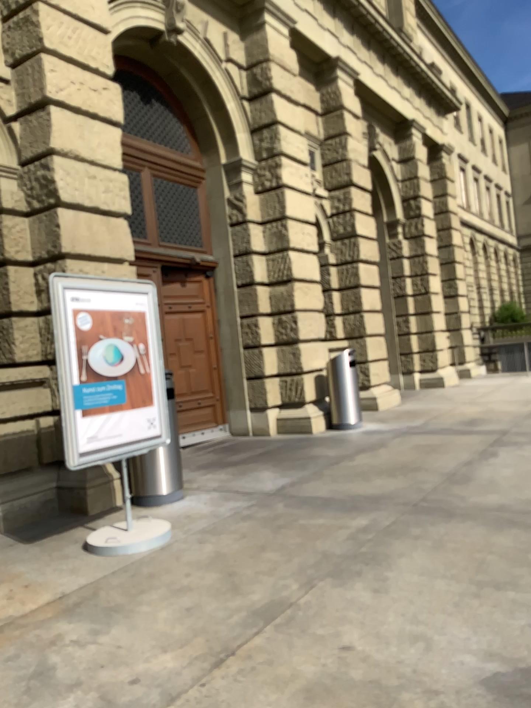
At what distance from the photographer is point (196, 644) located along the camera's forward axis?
9.09 feet

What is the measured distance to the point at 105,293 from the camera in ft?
14.9

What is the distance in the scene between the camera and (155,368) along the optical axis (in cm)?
495

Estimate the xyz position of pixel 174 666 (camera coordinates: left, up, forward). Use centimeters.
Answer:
(40, -143, 260)

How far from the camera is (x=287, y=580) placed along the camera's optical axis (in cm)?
340

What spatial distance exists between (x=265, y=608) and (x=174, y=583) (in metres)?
0.74

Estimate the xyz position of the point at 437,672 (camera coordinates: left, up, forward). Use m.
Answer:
(-0.70, -1.33, 2.37)

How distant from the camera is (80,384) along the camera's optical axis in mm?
4320

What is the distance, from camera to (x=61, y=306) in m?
4.18

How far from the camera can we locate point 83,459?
14.1ft

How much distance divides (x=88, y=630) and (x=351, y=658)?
4.58 feet

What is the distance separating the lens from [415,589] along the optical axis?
123 inches

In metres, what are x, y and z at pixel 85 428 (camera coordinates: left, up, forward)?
(1.32, -0.61, 4.29)

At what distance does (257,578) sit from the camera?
3.50 m

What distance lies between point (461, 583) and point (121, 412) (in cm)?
276
